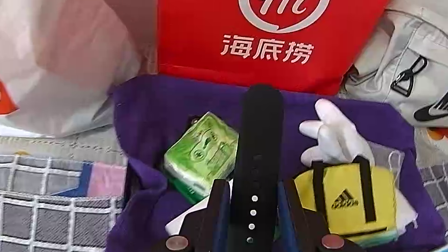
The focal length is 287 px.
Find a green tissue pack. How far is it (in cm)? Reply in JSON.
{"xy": [201, 155], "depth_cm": 25.9}
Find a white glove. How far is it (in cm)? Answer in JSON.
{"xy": [331, 136], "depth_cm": 28.2}
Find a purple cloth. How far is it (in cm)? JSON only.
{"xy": [146, 127], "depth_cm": 26.8}
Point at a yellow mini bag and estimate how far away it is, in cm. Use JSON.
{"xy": [345, 196], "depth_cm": 26.2}
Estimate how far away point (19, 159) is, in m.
0.229
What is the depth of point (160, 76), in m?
0.302
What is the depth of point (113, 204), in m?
0.241
